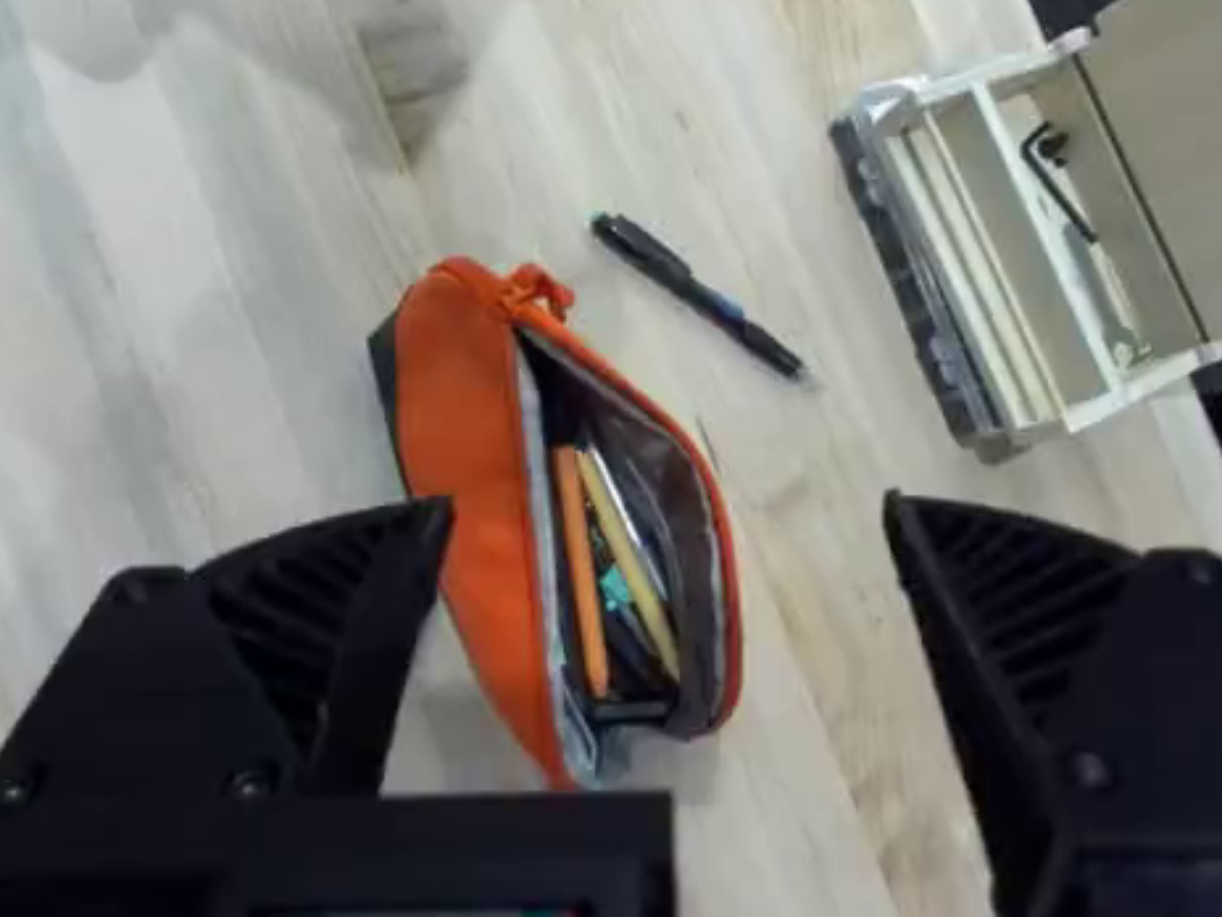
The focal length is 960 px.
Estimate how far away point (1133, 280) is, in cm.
51.3
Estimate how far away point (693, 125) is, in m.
0.510
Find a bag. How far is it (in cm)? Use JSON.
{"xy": [591, 557], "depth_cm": 42.2}
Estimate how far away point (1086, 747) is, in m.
0.111
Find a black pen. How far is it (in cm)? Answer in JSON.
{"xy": [628, 241], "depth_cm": 47.6}
